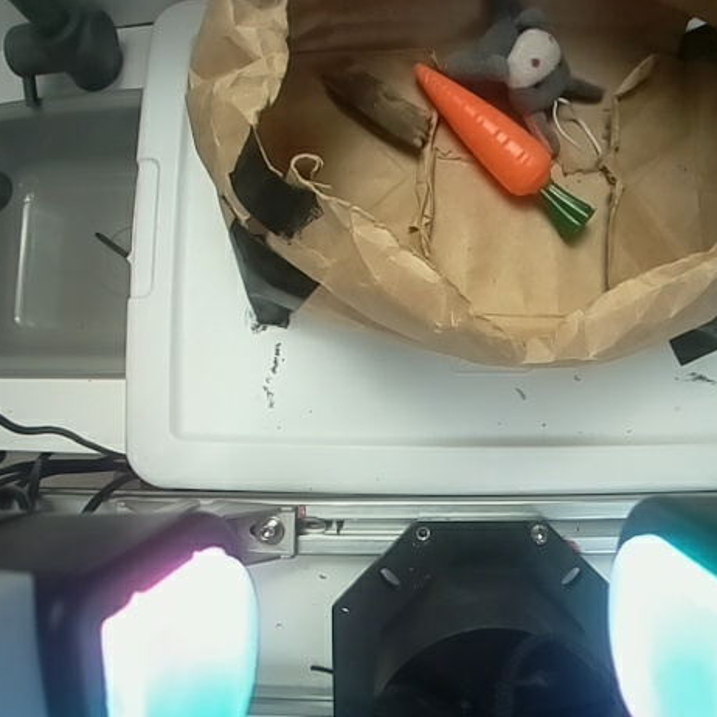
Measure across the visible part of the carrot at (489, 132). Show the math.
True span ≈ 12.7 cm
Edges: (420, 63), (583, 226)
Span in pixels = √((583 − 420)² + (226 − 63)²) = 231 px
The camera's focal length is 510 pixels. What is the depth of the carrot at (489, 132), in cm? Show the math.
Depth = focal length × true span ÷ span in pixels = 510 × 12.7 ÷ 231 = 28.0 cm
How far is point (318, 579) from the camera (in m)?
0.28
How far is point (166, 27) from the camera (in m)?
0.30
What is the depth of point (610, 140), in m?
0.28
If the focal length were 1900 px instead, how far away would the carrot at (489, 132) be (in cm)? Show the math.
Depth = focal length × true span ÷ span in pixels = 1900 × 12.7 ÷ 231 = 104.5 cm
